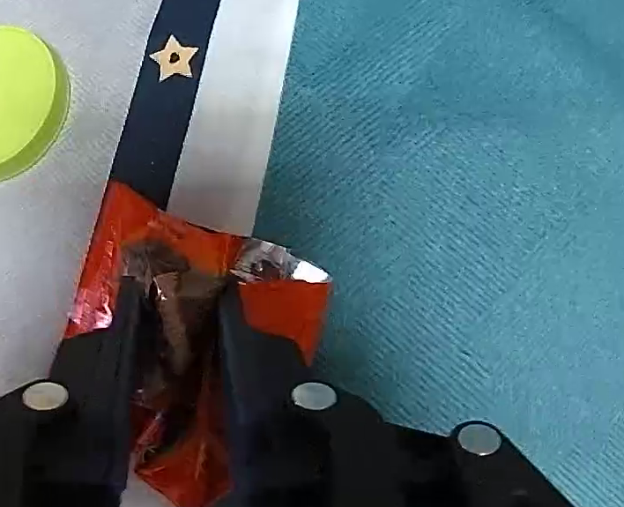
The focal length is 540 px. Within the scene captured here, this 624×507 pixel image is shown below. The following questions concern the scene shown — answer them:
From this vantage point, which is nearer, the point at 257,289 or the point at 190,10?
the point at 257,289

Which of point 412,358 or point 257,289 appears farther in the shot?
point 412,358

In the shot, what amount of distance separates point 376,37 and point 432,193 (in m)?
0.053

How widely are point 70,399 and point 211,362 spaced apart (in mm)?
44

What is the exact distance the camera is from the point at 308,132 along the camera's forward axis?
0.517 ft

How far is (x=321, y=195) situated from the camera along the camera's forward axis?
0.508ft

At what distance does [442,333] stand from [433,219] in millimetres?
32

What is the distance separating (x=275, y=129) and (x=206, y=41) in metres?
0.038

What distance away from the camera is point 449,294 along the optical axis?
0.495 feet

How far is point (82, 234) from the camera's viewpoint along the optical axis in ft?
0.498

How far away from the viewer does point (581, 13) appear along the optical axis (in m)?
0.164

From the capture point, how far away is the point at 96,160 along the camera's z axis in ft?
0.510

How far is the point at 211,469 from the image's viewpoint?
0.117 meters

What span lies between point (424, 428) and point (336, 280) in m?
0.049

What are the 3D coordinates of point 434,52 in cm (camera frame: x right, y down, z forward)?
(4.1, -6.1, 16.2)

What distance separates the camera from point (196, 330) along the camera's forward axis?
11.5 cm

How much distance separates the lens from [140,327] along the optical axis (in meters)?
0.104

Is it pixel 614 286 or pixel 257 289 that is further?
pixel 614 286

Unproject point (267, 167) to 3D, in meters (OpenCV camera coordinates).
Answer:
(-0.013, -0.025, 0.156)

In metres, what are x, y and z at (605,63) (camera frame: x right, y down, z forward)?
(0.106, -0.058, 0.161)

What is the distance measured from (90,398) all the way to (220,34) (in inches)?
4.96
